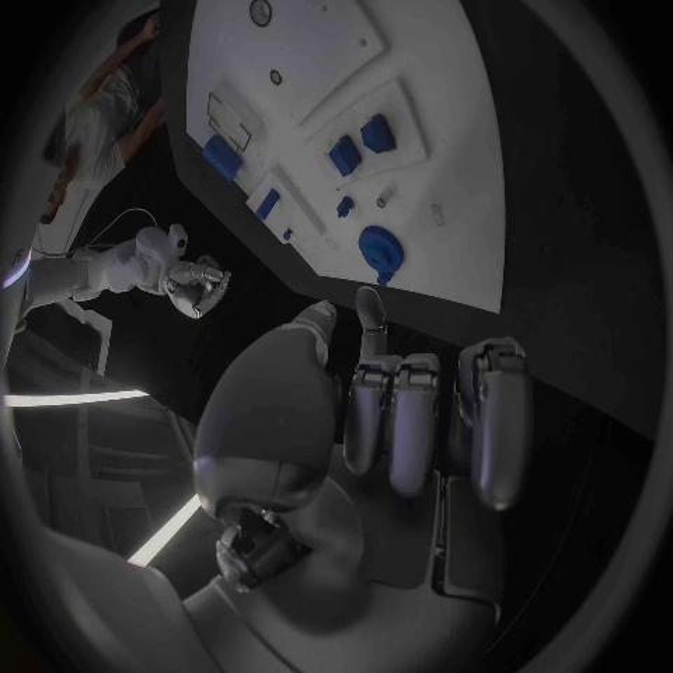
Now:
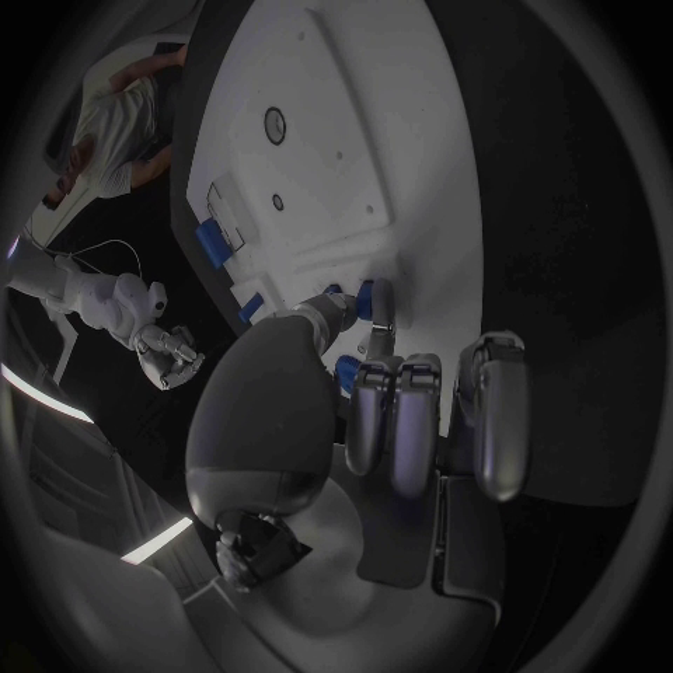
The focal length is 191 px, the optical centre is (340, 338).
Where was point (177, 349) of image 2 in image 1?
[204, 273]
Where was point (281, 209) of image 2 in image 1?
[279, 83]
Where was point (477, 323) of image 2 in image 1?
[496, 140]
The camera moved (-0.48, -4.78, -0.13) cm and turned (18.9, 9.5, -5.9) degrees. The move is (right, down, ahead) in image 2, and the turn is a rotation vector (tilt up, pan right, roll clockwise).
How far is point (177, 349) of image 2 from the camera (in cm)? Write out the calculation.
Match in image 1: (204, 273)
Lens distortion: too large to triangulate
Depth ~ 25.4 cm
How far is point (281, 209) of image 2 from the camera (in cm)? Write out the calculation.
Match in image 1: (279, 83)
Lens distortion: too large to triangulate
Depth ~ 14.0 cm
